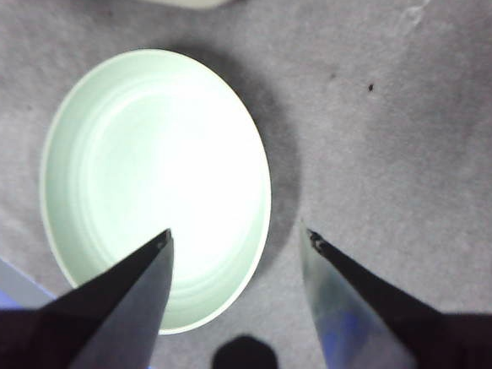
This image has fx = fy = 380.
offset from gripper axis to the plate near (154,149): 6.5 cm to the left and 2.2 cm down
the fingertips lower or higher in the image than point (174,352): higher
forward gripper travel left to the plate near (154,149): 16.4 cm
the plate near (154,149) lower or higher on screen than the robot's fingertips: higher
